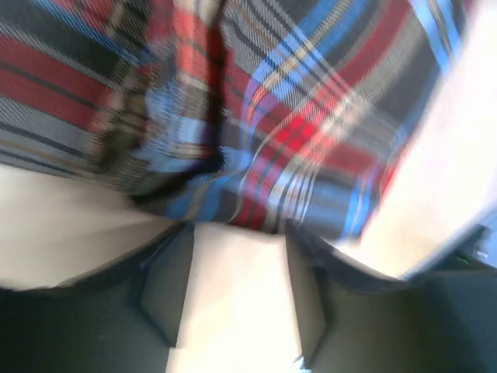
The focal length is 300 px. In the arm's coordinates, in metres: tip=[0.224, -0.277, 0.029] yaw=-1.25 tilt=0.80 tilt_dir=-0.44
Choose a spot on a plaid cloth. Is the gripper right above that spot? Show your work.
Plaid cloth: at (252, 114)
Where the gripper would land: (238, 223)
Offset right in the image: about 0.006 m
Offset up in the image: about 0.052 m
Image right, in the arm's axes = (cos(yaw), sin(yaw)) = (cos(-1.25), sin(-1.25)) = (0.315, -0.949)
Image up, in the arm's axes = (-sin(yaw), cos(yaw)) = (0.949, 0.315)
Move = offset right * image right + offset up * image up = 0.006 * (0.315, -0.949) + 0.052 * (0.949, 0.315) = (0.051, 0.011) m
New position = tip + move = (0.224, -0.277) + (0.051, 0.011) = (0.275, -0.266) m
Length of the move = sqrt(0.051^2 + 0.011^2) = 0.052 m
Lined up (within 0.02 m)? 0.052 >= 0.02, so no
